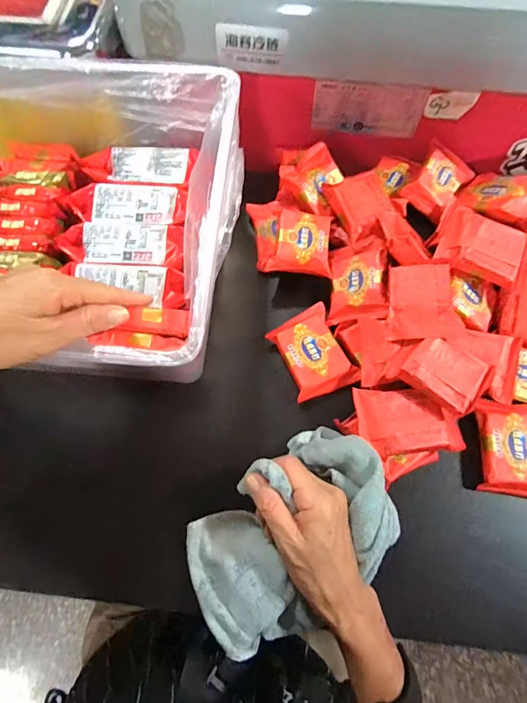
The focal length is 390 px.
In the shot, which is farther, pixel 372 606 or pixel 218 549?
pixel 218 549

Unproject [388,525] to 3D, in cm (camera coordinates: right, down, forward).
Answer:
(10.6, 14.7, 33.3)

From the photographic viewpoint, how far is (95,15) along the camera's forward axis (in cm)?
40.1

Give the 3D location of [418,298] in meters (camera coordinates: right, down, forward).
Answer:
(0.147, -0.050, 0.375)

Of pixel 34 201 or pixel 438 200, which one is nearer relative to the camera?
pixel 34 201

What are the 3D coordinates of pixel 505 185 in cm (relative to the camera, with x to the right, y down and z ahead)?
(26.4, -18.1, 42.9)

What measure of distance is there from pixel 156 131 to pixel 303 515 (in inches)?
16.47

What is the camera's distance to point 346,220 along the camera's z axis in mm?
443

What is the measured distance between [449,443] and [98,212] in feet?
1.381

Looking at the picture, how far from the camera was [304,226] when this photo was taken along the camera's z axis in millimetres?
435

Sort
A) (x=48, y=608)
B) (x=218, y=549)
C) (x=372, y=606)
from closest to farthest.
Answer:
(x=372, y=606) → (x=218, y=549) → (x=48, y=608)

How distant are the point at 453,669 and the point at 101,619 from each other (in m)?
0.900

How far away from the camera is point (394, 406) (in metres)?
0.366

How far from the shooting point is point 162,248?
0.404 m

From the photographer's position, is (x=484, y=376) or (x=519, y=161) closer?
(x=484, y=376)

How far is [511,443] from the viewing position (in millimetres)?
372

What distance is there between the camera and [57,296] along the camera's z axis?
25.4 centimetres

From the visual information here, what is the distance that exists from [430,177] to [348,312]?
19.6cm

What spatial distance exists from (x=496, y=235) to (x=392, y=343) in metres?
0.155

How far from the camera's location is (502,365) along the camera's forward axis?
382 mm

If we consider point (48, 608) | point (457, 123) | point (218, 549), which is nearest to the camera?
point (218, 549)

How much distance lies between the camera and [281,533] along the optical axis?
0.309 metres

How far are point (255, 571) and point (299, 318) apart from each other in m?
0.243
